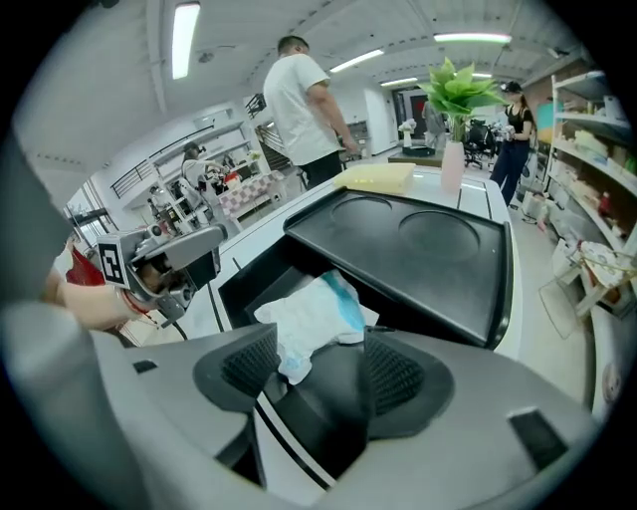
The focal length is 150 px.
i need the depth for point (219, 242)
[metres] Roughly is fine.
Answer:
0.17 metres
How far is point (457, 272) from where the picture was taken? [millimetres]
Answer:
93 millimetres
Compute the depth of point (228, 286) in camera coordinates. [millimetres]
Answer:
184 millimetres
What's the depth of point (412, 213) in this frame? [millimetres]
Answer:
163 millimetres
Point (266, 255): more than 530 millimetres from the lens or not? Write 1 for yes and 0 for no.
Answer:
0
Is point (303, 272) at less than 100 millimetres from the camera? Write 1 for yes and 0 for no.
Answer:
0
